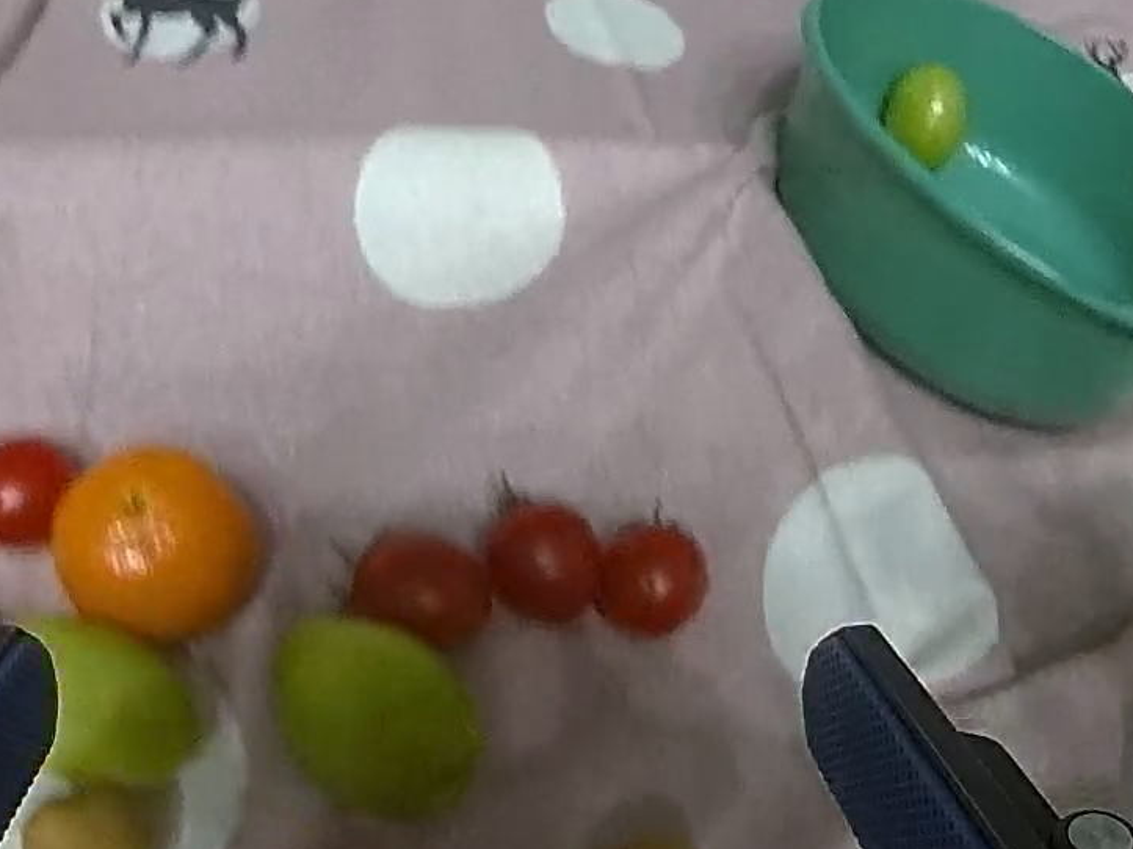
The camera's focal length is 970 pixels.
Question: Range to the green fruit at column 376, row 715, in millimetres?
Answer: 181

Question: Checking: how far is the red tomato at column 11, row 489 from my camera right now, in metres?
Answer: 0.210

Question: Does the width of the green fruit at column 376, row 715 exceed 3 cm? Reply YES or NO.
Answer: YES

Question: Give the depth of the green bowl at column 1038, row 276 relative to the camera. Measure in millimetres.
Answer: 231

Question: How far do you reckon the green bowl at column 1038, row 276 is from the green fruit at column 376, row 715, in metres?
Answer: 0.208

